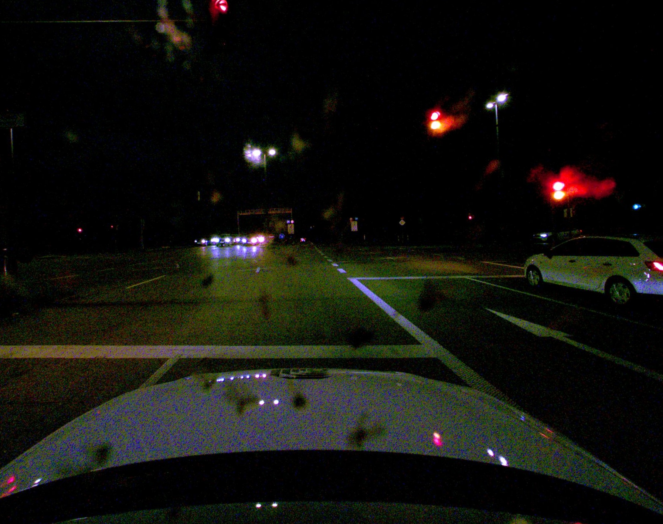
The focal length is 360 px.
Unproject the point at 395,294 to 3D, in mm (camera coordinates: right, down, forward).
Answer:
(1542, 773, 9136)

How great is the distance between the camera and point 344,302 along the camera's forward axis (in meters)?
8.12

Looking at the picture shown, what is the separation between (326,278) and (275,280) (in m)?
1.75

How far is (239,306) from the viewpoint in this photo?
7.58m

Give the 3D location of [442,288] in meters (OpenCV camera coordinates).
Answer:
(2.95, 0.68, 10.11)

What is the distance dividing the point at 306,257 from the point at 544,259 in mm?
15500

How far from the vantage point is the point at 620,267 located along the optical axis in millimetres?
7655

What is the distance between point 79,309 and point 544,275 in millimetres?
11029

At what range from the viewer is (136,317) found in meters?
6.53

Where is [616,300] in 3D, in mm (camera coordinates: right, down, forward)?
(5563, 713, 7771)

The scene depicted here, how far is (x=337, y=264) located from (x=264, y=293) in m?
8.91

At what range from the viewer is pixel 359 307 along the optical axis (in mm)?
7570

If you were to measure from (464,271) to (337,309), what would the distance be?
820 cm

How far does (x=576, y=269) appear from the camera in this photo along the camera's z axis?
28.6ft

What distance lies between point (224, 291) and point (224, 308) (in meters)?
2.30

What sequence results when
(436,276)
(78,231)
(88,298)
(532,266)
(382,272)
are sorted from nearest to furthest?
(88,298), (532,266), (436,276), (382,272), (78,231)

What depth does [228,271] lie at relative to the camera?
14903mm

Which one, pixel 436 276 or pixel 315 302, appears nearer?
pixel 315 302

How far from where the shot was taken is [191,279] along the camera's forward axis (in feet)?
39.9

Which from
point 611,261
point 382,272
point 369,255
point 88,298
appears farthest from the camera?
point 369,255

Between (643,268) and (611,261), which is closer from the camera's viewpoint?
(643,268)

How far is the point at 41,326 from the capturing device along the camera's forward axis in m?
5.79

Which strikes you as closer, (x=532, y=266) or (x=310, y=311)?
(x=310, y=311)
